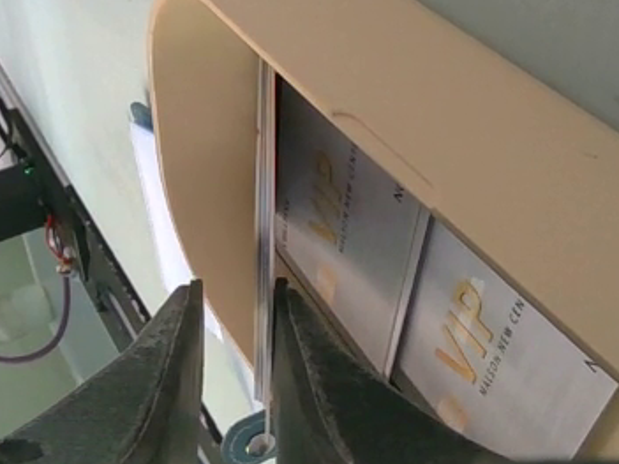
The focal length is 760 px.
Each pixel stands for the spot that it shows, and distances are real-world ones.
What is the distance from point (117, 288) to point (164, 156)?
0.385 meters

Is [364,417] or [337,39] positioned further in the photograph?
[337,39]

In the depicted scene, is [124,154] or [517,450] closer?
[517,450]

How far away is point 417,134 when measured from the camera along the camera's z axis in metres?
0.116

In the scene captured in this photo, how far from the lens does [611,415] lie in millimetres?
128

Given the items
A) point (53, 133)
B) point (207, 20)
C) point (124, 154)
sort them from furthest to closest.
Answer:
point (53, 133) > point (124, 154) > point (207, 20)

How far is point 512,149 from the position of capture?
0.377 ft

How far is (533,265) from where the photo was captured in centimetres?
9.5

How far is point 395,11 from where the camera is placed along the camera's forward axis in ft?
0.490

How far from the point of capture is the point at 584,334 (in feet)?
0.285

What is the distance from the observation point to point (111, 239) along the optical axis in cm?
53.4

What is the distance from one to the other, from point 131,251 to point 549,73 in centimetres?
39.1

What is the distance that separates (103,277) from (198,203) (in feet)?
1.360

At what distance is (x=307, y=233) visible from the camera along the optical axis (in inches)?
7.49

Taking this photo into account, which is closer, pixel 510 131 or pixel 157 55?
pixel 510 131

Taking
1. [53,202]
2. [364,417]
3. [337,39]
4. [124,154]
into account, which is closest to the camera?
[364,417]

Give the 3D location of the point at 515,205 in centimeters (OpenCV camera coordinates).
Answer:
(2.7, -0.4, 10.4)

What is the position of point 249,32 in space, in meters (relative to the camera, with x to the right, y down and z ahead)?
(-0.011, -0.036, 0.137)

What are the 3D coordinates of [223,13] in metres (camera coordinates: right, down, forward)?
(-0.017, -0.042, 0.144)

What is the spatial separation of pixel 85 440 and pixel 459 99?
8.1 cm

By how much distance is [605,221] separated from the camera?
0.337 ft

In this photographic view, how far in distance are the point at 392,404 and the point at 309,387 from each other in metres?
0.010

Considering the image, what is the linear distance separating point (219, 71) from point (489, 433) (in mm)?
110
